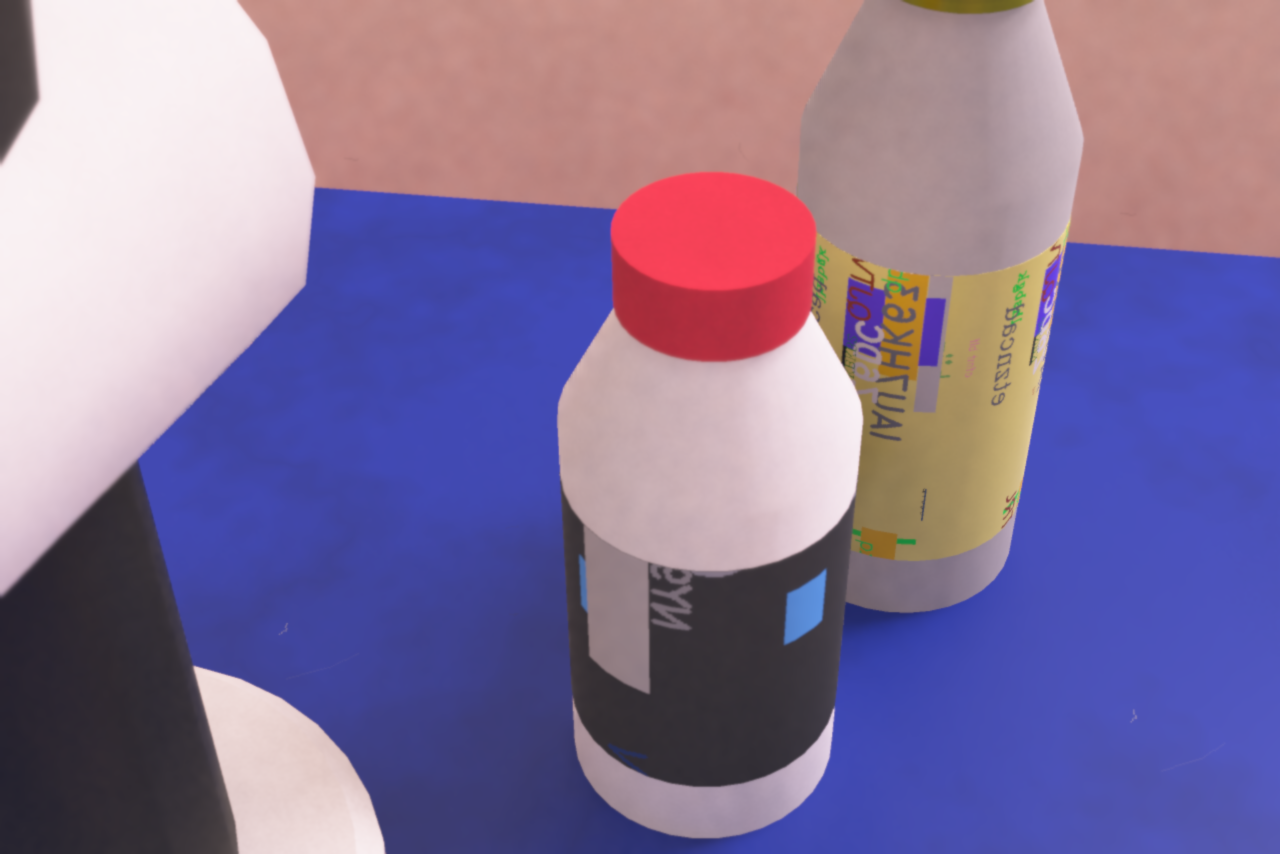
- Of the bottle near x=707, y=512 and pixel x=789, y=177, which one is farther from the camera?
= pixel x=789, y=177
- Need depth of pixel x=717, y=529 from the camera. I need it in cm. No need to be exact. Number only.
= 26
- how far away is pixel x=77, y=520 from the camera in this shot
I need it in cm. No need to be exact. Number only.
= 20
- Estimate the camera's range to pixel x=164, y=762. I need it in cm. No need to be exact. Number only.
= 23
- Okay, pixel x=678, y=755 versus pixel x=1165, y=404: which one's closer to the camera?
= pixel x=678, y=755
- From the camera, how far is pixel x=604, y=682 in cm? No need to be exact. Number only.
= 30
